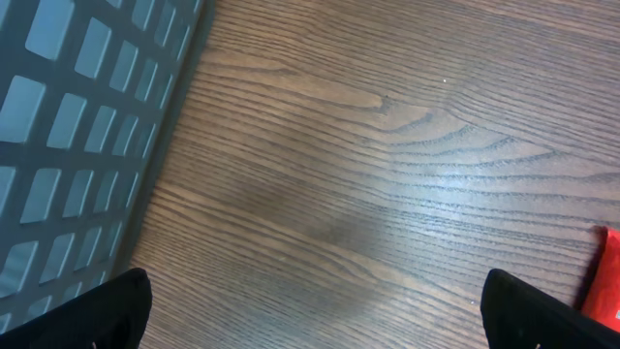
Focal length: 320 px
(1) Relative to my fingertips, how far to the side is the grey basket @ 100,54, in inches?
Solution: Left 4.0 inches
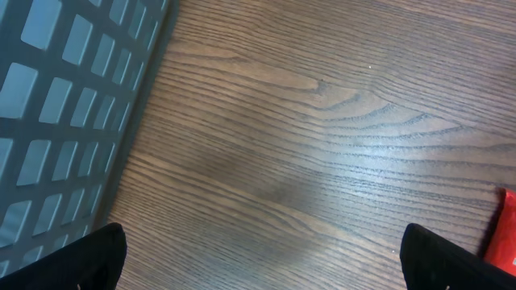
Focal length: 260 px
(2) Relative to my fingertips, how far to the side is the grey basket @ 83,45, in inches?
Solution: Left 4.0 inches
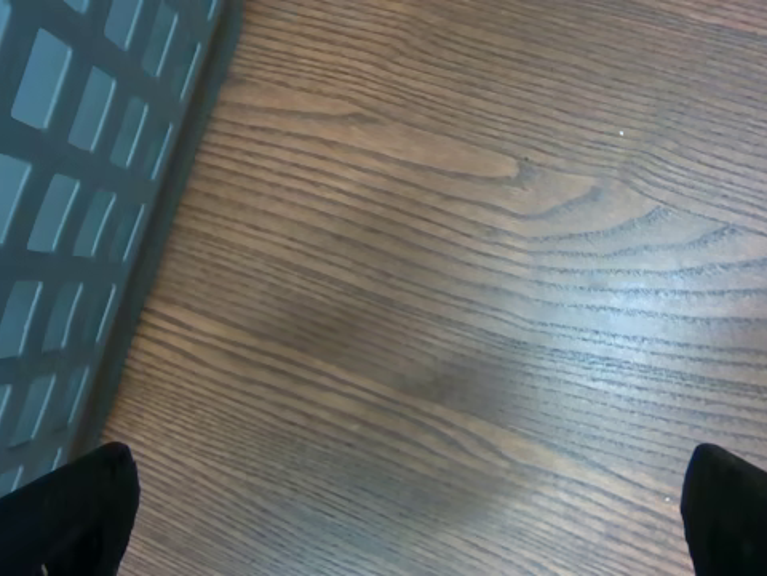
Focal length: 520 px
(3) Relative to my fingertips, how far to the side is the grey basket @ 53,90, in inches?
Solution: Left 4.0 inches
